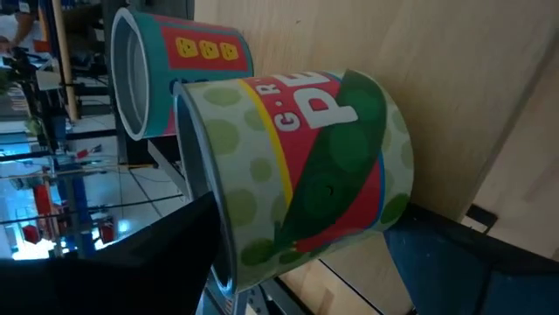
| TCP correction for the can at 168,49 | 6 cm left / 6 cm up |
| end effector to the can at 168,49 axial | 4 cm |
